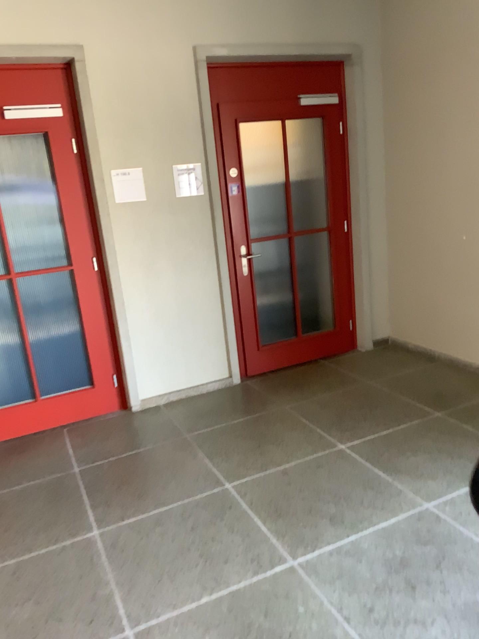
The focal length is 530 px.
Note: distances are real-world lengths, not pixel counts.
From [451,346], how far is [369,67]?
230 cm

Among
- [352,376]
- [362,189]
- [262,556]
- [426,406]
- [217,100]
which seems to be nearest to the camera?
[262,556]

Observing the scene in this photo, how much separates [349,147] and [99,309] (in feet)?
7.73

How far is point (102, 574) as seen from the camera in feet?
7.27

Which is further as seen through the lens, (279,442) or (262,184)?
(262,184)

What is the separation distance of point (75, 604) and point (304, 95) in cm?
366

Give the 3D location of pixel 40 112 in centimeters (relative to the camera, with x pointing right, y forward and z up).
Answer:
(-126, 336, 127)

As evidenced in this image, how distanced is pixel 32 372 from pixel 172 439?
3.61 feet

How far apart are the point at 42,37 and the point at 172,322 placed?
2016 millimetres

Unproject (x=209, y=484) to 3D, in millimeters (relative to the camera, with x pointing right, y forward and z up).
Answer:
(-153, 2805, -909)

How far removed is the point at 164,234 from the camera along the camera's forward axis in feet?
12.4

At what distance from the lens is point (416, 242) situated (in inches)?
167

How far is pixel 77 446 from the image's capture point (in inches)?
133

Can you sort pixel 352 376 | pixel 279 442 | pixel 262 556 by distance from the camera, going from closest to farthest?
pixel 262 556 < pixel 279 442 < pixel 352 376

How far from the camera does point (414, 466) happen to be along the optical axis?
9.07 ft

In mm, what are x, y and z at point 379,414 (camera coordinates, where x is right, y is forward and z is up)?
(907, 3414, -656)

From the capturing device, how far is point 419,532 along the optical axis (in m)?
2.28

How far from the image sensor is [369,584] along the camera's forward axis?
2025mm

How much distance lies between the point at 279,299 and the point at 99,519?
8.42 feet

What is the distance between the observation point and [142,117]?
11.7 feet

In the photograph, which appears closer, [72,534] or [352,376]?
[72,534]

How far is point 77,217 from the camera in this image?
359 centimetres

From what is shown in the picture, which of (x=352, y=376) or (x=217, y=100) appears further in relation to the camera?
(x=352, y=376)
